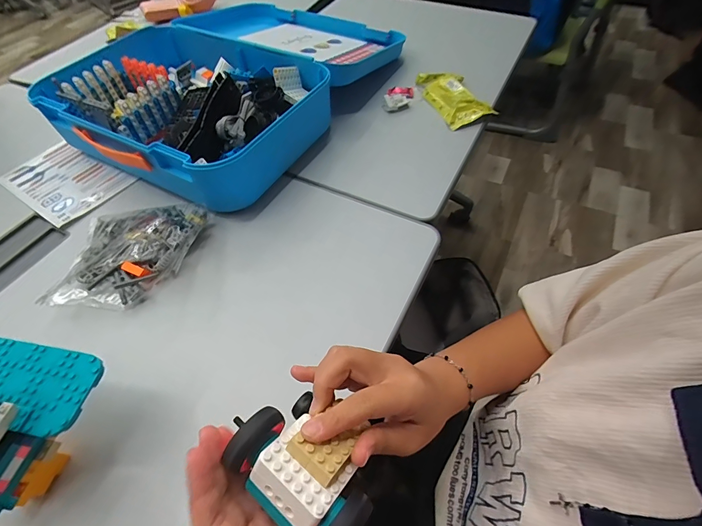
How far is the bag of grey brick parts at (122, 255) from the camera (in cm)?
44.6
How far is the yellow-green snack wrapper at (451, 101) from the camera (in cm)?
66.1
